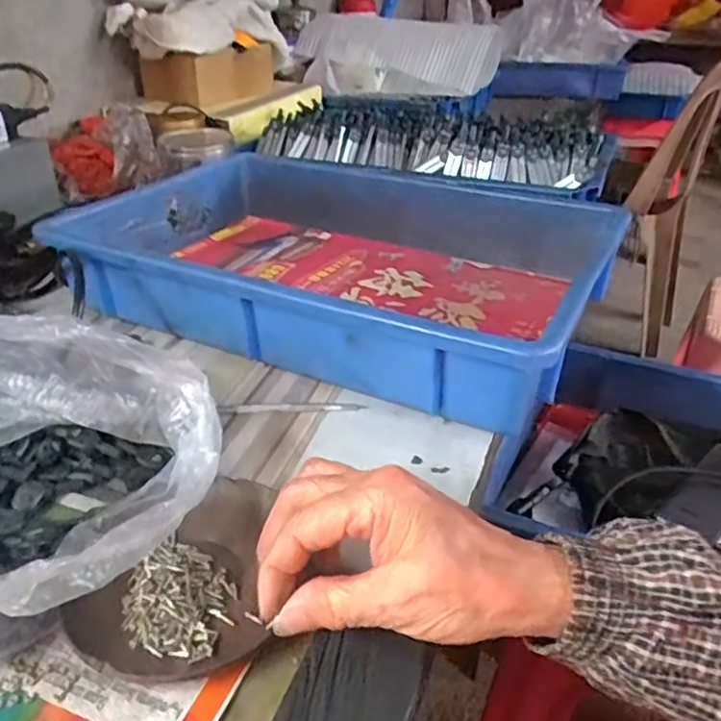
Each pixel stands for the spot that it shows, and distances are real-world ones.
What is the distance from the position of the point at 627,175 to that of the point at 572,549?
1487 millimetres

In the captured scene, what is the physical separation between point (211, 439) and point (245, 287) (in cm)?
12.9

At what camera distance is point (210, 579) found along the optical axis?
0.312m

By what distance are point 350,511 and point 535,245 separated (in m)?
0.442

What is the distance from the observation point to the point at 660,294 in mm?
1701

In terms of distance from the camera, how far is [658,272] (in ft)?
5.448

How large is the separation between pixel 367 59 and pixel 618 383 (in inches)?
30.45

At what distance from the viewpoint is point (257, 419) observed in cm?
43.8

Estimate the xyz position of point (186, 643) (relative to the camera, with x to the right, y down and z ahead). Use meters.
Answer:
(-0.075, 0.122, 0.279)

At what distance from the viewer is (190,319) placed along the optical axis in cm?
51.0

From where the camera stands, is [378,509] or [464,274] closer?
[378,509]

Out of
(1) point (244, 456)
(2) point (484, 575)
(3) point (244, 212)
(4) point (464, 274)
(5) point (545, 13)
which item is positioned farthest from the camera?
(5) point (545, 13)

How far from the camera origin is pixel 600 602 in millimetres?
264

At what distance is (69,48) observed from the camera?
2.582 ft

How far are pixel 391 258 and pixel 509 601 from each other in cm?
46.3

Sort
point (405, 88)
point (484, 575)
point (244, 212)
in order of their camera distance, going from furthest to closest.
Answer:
point (405, 88)
point (244, 212)
point (484, 575)

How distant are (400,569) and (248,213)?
1.904 feet

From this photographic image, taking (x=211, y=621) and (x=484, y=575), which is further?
(x=211, y=621)

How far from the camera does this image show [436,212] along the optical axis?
0.651 m

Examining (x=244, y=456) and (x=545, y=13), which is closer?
(x=244, y=456)

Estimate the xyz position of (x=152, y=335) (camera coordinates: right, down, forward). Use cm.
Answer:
(-17.0, -2.1, 52.6)

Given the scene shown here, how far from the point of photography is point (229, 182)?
72.6 centimetres

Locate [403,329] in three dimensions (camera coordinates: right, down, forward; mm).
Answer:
(26, -19, 397)
